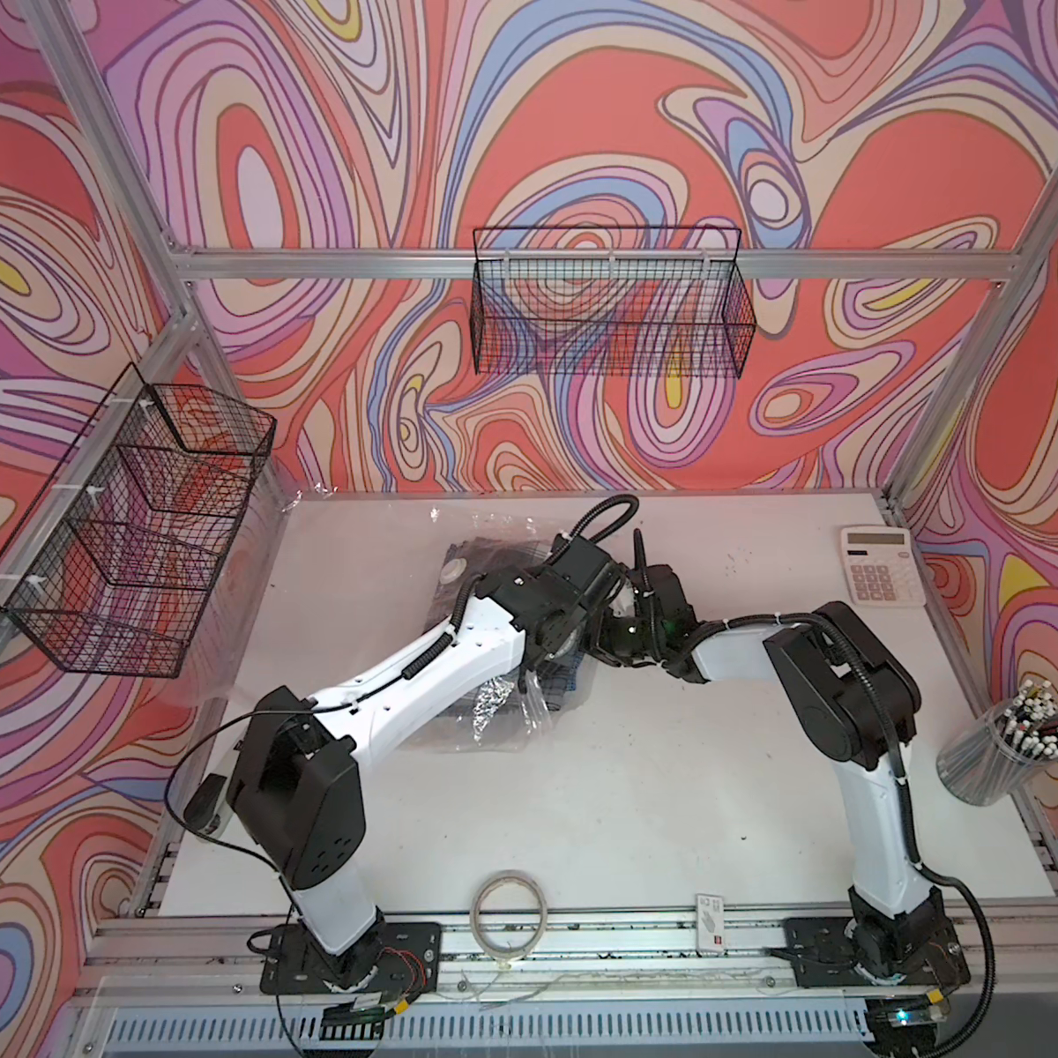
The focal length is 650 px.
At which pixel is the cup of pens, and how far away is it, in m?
(1017, 737), 0.742 m
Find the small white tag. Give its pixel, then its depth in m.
(708, 910), 0.769 m
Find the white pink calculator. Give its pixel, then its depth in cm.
(880, 562), 109.2 cm
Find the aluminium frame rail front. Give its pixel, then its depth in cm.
(704, 985), 73.1 cm
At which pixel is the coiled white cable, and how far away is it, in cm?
(502, 954), 74.0 cm
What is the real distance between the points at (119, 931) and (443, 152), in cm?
105.2
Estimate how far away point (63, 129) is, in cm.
73.7
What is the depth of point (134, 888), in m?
0.840
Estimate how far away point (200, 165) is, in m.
0.826
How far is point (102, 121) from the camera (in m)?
0.759
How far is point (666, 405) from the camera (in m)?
1.121
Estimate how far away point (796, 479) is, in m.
1.253
